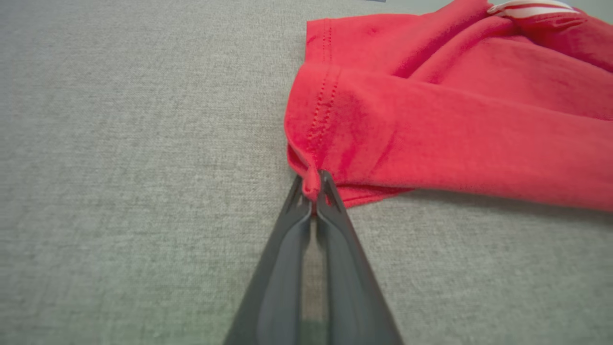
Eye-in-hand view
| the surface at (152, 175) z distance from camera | 9.5 cm |
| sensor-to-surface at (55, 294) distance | 6.8 cm |
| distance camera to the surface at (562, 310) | 8.2 cm |
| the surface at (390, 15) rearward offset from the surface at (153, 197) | 9.8 cm |
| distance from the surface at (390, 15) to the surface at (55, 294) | 25.0 cm |
